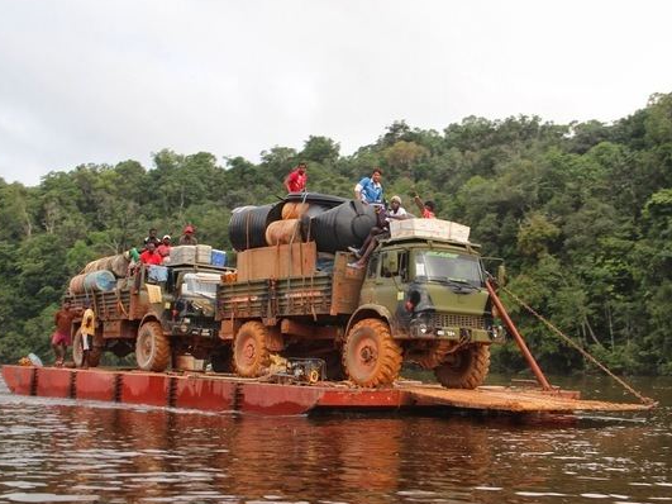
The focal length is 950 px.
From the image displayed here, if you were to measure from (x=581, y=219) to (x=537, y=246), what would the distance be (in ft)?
10.2

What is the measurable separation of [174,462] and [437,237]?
8.34 metres

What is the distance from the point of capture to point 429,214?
67.3ft

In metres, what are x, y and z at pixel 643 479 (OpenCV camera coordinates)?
(3.33, 2.46, 10.20)

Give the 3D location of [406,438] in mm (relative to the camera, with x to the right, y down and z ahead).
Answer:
(1047, 2755, 14037)

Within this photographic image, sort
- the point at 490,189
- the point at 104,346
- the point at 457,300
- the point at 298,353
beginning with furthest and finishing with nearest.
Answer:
the point at 490,189
the point at 104,346
the point at 298,353
the point at 457,300

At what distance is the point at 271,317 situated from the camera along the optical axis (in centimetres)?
2072

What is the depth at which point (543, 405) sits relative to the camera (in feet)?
51.2

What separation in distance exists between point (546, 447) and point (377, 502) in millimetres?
4989

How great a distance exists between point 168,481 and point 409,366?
47.9m

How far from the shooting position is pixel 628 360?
49.6 meters

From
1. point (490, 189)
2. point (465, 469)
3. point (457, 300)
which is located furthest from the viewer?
point (490, 189)

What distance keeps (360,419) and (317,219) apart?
494 cm

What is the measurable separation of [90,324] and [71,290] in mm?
2173

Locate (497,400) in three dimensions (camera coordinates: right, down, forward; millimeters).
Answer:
(2708, 2487, 15830)

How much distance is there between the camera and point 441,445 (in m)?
13.2

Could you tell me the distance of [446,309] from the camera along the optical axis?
17.6 meters

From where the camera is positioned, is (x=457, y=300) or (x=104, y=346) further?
(x=104, y=346)

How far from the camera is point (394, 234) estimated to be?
18544 mm

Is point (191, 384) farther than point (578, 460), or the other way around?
point (191, 384)

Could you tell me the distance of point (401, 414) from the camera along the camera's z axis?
17698 millimetres

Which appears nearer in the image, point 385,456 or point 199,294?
point 385,456

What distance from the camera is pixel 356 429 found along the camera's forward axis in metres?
15.2
